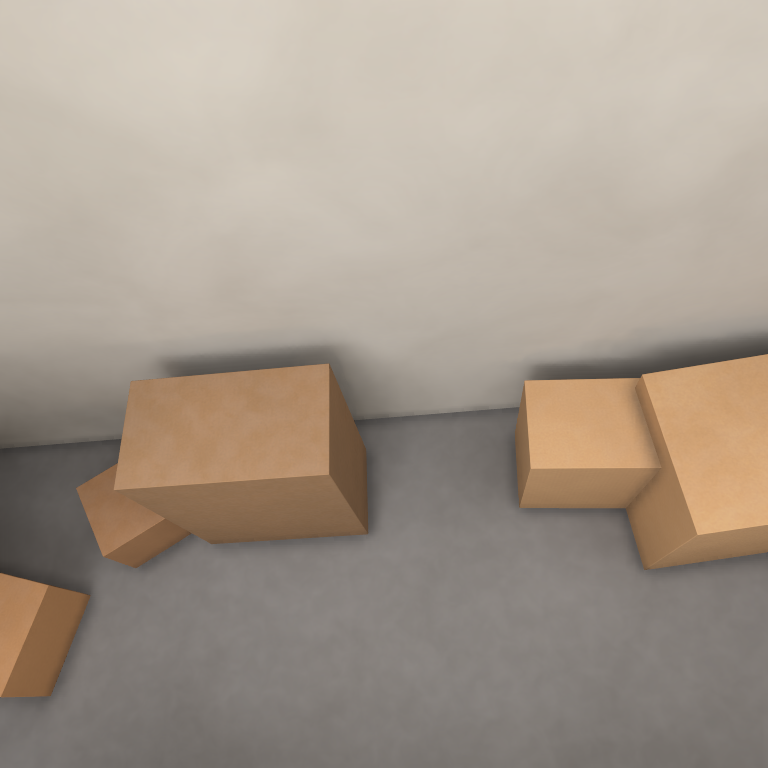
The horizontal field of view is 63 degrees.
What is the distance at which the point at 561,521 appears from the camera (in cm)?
168.9

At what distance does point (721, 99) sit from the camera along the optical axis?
88.7 cm

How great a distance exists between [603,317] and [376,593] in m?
0.909

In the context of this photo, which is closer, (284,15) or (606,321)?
(284,15)

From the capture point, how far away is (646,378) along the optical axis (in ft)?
4.561

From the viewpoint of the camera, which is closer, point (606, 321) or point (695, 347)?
point (606, 321)

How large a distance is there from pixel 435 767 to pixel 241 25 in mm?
1548

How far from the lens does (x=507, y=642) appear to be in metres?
1.577

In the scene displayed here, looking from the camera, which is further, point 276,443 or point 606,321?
point 606,321

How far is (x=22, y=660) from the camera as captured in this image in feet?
5.009

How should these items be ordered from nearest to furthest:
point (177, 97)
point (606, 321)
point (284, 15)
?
point (284, 15), point (177, 97), point (606, 321)

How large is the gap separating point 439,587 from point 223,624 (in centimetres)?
58.6

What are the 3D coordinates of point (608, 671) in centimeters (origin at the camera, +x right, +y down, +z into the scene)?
(54.5, 69.8, 152.3)

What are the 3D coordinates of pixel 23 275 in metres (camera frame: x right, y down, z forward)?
(-0.686, -0.206, 1.194)

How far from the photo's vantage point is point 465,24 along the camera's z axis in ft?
2.536

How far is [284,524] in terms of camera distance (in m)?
1.600

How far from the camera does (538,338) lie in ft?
4.865

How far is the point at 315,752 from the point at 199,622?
447 mm

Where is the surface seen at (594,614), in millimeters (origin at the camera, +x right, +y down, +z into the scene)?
(530, 581, 1581)

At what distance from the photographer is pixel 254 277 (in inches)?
48.26

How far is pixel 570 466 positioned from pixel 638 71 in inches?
32.38

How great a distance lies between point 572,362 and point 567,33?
3.061ft

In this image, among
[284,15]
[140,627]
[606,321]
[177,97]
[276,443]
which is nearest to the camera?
[284,15]
